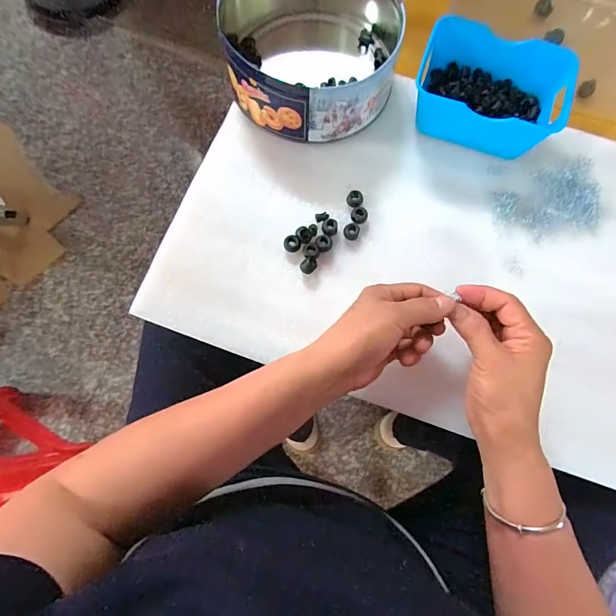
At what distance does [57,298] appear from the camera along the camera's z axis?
38.07 inches

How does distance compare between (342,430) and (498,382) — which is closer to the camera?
(498,382)

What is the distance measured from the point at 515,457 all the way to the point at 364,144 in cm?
35.5

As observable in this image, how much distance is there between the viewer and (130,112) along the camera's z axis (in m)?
1.090

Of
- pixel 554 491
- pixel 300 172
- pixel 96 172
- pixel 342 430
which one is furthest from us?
pixel 96 172

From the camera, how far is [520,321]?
308 mm

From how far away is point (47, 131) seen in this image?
1.097 meters

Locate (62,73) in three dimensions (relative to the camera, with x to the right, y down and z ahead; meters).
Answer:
(-0.691, -0.660, 1.155)

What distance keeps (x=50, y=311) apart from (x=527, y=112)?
1027 millimetres

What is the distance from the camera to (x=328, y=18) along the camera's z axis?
0.471 metres

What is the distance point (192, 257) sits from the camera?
405 mm

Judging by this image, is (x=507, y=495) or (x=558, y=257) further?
(x=558, y=257)

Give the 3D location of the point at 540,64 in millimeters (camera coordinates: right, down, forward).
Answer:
(246, -257, 418)

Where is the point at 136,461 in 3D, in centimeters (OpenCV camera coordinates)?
(-12.5, 11.2, 29.0)

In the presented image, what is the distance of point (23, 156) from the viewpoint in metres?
1.075

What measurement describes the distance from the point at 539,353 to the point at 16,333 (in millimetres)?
1071

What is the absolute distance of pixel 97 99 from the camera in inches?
44.24

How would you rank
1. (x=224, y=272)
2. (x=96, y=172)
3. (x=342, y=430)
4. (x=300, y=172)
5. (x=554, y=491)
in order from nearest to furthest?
(x=554, y=491) < (x=224, y=272) < (x=300, y=172) < (x=342, y=430) < (x=96, y=172)

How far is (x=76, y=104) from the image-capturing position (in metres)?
1.130

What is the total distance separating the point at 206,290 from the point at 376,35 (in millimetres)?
378

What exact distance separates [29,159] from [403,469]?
1.214 metres

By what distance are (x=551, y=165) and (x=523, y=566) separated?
1.308 ft

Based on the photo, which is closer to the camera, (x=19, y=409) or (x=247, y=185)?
(x=247, y=185)
